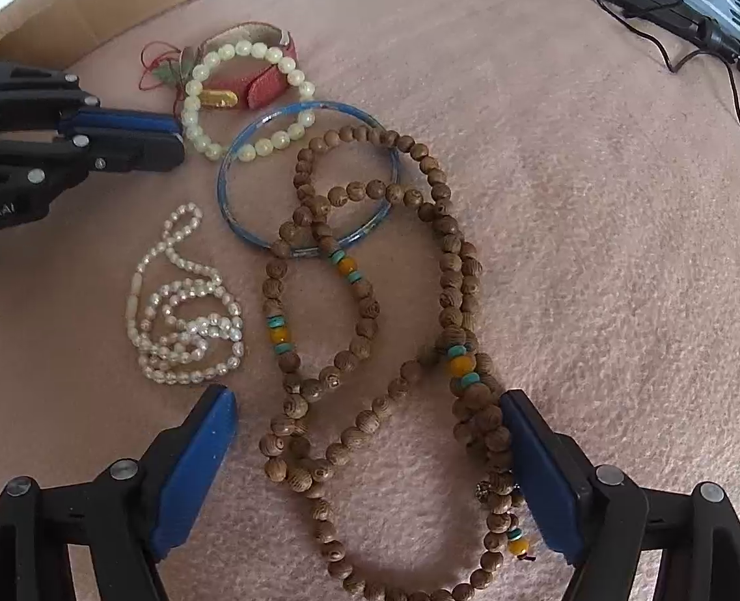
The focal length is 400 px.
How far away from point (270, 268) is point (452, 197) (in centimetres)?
6.9

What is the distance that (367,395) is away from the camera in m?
0.116

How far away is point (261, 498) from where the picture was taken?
0.107m

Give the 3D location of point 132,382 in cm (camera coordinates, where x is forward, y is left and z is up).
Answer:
(12.0, 8.2, -3.0)

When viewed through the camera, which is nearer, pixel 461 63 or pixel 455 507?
pixel 455 507

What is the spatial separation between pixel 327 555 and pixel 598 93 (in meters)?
0.230

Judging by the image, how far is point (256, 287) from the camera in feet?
0.429

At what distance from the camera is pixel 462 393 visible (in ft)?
0.362

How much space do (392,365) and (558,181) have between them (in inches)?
3.80

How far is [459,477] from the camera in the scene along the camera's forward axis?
107 mm

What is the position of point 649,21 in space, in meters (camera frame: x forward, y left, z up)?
(0.198, -0.223, 0.214)

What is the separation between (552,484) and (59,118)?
230 millimetres

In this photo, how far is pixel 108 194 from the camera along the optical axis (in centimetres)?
15.1

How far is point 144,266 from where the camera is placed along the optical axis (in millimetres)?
135

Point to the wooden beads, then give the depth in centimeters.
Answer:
[375, 350], 12.1 centimeters

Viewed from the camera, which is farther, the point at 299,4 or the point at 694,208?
the point at 299,4

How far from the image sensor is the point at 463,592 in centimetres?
9.2

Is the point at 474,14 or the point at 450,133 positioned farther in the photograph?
the point at 474,14
